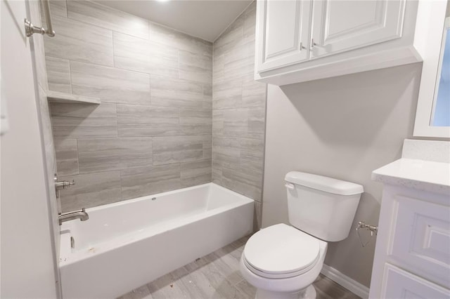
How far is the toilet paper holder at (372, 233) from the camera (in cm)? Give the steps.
Endpoints: (363, 222), (363, 247)
Physical size ≈ 16.9 cm
Size in the image = 247 − 222 = 25 px
Focal length ≈ 200 px
Distance from the camera = focal length × physical size ÷ size in the image = 200 × 16.9 ÷ 25 = 135.2 cm
